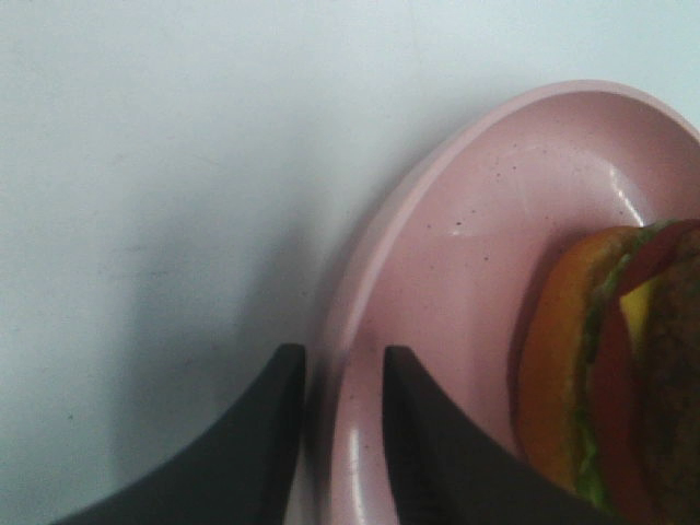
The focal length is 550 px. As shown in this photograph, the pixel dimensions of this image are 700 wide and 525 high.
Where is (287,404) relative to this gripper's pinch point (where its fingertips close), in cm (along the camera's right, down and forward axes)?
(-1.1, -0.4, -2.7)

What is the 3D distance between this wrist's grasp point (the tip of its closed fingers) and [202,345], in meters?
0.036

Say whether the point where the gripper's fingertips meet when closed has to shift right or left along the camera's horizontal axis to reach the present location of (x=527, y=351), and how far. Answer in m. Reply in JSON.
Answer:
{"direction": "right", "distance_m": 0.052}

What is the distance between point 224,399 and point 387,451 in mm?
41

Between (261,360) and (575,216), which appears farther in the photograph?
(575,216)

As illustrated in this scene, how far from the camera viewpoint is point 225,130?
0.135 m

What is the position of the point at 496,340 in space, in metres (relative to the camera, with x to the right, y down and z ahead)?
(0.043, 0.029, 0.160)

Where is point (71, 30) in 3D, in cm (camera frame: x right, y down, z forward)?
(-6.0, -4.6, 12.0)

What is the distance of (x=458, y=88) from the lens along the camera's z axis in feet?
0.579

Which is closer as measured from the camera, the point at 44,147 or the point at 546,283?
the point at 44,147

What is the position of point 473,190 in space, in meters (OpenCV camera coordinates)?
(0.035, -0.015, 0.157)

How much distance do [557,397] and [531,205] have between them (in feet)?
0.186

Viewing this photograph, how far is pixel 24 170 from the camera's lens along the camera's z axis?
113 millimetres

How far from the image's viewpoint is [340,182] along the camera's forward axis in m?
0.150

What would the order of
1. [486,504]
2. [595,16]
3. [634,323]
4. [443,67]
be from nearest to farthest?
[486,504] < [634,323] < [443,67] < [595,16]

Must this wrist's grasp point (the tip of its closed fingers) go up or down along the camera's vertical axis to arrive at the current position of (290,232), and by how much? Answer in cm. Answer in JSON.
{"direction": "up", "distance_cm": 3.4}

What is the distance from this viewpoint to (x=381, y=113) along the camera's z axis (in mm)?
160

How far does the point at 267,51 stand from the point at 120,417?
3.72 inches

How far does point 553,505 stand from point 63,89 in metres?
0.119

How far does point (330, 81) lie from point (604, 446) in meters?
0.118

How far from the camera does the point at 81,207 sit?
0.117m

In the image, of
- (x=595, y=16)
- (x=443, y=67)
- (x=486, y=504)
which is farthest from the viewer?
(x=595, y=16)

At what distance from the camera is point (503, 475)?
7.3 centimetres

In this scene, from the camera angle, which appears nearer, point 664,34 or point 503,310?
point 503,310

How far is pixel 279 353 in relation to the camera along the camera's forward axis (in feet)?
0.360

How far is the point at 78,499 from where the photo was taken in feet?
0.366

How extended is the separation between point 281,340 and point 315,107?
0.206 feet
